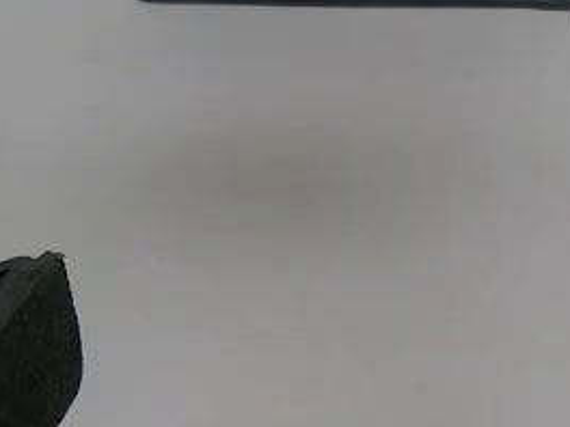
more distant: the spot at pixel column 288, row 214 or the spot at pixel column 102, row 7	The spot at pixel column 102, row 7.
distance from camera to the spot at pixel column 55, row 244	499 millimetres.
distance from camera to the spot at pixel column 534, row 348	432 millimetres.
